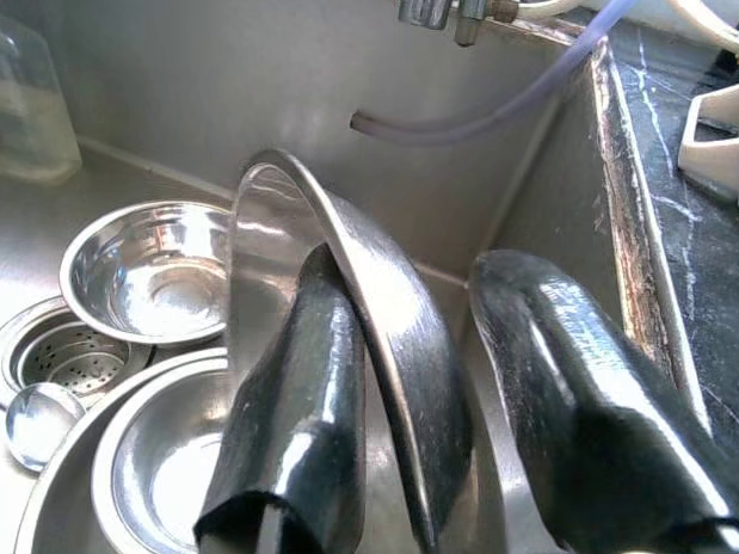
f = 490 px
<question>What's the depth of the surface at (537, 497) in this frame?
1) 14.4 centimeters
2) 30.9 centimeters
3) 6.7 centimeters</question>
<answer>3</answer>
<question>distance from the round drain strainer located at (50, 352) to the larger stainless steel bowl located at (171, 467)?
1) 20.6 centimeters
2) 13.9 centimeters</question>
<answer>2</answer>
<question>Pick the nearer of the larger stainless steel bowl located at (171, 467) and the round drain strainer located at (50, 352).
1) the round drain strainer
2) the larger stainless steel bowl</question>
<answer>2</answer>
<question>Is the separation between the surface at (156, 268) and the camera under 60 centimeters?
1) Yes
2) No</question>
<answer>1</answer>
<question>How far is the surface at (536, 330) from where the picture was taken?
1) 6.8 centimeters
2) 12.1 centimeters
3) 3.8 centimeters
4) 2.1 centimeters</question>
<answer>1</answer>
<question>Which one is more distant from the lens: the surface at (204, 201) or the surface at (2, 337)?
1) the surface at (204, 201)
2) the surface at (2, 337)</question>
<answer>1</answer>
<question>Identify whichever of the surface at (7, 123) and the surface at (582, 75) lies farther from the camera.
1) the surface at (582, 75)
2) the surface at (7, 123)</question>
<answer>2</answer>
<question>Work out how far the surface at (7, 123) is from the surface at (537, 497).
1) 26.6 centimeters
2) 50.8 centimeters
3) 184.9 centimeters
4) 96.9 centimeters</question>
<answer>2</answer>
